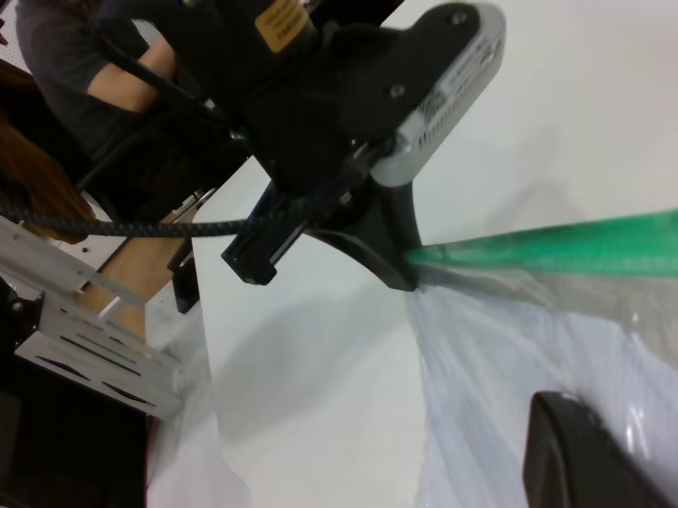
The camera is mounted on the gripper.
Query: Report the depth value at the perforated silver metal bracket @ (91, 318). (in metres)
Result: approximately 1.256 m
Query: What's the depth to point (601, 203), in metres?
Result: approximately 0.378 m
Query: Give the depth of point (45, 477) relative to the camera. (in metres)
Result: approximately 1.059 m
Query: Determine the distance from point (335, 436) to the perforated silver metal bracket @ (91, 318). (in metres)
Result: approximately 0.940 m
